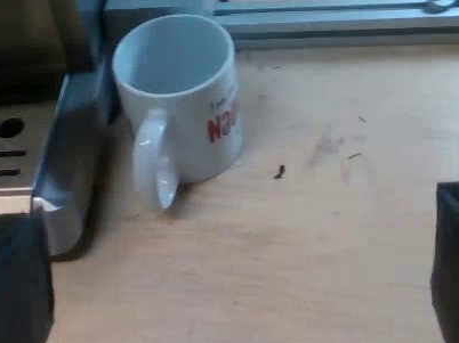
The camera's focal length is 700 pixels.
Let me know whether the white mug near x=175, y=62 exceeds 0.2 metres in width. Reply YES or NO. NO
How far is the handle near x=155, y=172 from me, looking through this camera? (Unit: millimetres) 437 millimetres
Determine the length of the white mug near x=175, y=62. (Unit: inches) 4.8 inches
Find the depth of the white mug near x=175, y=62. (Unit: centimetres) 50.6 centimetres
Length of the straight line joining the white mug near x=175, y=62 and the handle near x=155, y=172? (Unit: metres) 0.100 metres
